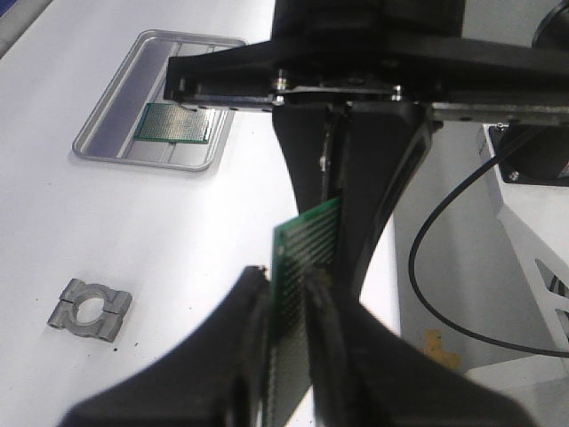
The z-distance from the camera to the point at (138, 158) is 45.3 centimetres.
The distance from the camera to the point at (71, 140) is 47.2 centimetres.
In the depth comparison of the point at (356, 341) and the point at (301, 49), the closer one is the point at (356, 341).
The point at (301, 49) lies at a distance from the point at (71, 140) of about 40.3 centimetres.
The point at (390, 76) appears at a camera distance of 14.3 centimetres.
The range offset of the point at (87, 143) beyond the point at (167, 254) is 8.2 centimetres.
